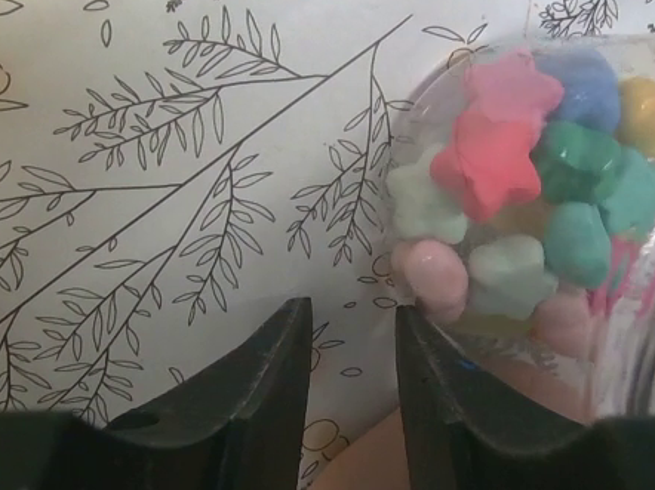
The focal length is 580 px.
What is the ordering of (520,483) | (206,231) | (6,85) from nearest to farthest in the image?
1. (520,483)
2. (6,85)
3. (206,231)

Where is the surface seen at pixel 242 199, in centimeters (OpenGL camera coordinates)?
(-2.0, 1.1, -14.0)

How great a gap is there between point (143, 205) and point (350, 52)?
0.198 ft

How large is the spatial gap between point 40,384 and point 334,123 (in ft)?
0.302

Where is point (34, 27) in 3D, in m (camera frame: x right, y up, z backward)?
(-0.059, 0.044, -0.119)

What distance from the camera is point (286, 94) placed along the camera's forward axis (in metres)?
0.137

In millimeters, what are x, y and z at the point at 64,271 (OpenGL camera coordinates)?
(-59, -6, -132)

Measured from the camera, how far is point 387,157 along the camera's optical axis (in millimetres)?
149

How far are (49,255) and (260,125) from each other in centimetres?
5.5

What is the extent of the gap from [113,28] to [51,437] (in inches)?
4.29

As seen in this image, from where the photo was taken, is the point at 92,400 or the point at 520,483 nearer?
the point at 520,483

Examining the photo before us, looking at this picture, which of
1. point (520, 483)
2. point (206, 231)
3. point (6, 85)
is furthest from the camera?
point (206, 231)

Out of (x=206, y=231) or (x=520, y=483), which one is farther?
(x=206, y=231)

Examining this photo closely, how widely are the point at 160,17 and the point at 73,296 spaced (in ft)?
0.213

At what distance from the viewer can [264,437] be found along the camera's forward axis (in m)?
0.081

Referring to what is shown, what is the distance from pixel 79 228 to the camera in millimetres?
131

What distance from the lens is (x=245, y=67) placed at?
133mm

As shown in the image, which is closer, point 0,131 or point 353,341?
point 0,131

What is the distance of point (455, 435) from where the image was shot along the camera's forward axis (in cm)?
6.7

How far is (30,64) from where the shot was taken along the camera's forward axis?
0.393 feet

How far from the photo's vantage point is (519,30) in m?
0.151

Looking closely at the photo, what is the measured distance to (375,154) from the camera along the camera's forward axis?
148 mm

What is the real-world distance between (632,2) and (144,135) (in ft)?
0.450
